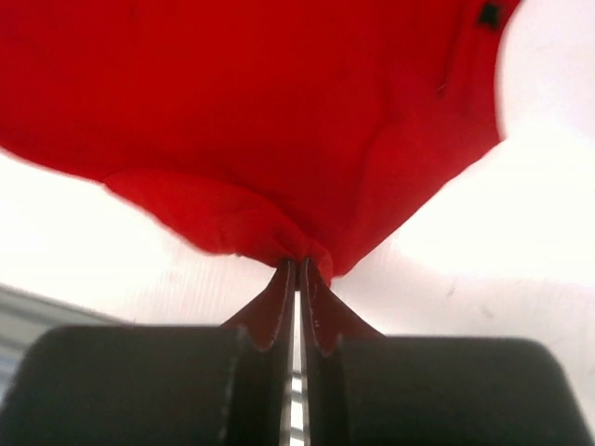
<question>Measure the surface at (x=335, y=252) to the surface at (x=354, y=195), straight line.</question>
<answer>4.3 cm</answer>
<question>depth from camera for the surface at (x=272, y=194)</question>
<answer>27.1 cm</answer>
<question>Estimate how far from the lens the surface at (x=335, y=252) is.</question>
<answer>26.1 cm</answer>
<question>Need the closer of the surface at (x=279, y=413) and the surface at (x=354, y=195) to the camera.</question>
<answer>the surface at (x=279, y=413)</answer>
